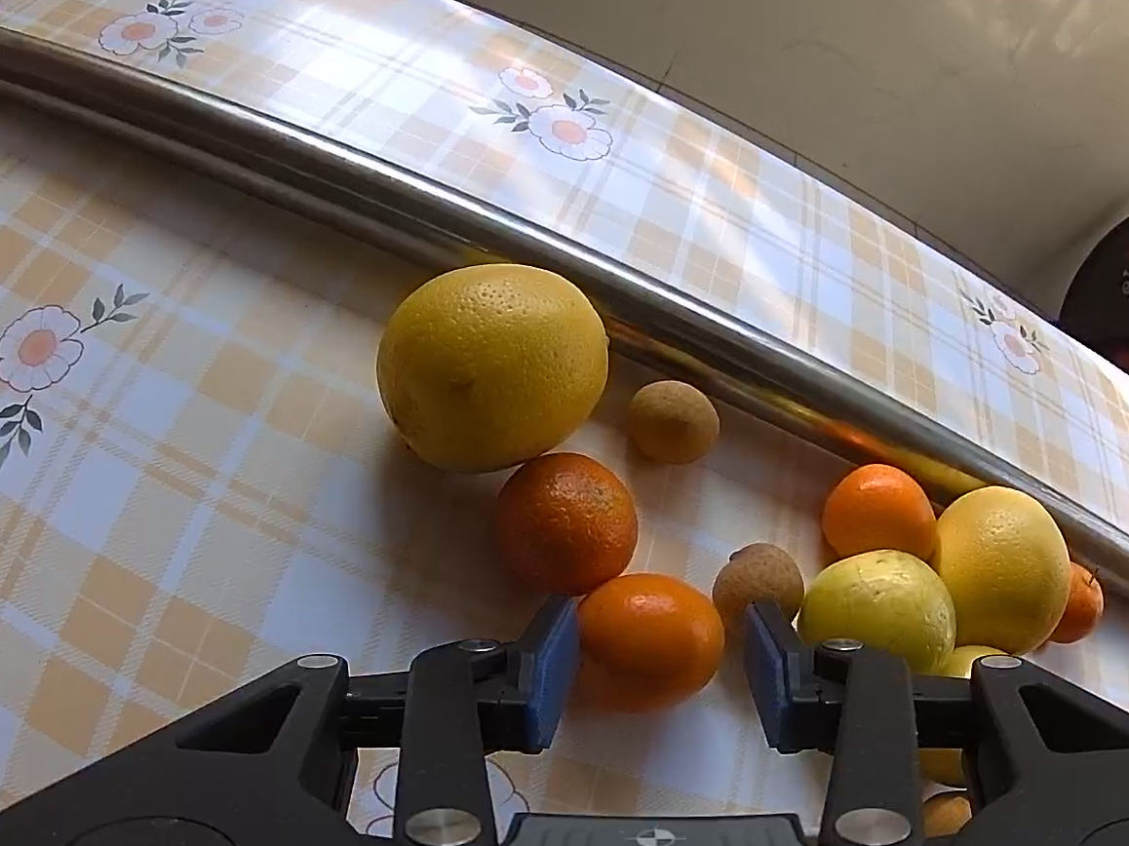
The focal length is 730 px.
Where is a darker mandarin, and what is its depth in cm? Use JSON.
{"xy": [566, 523], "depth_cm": 17.8}
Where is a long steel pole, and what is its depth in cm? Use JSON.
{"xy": [496, 241], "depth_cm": 21.9}
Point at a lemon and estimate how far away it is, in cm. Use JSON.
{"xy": [878, 611], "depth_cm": 19.2}
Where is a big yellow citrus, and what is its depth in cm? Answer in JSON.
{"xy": [493, 367], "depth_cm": 16.8}
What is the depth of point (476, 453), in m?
0.18
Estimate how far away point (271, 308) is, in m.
0.20
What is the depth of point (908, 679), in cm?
9.1
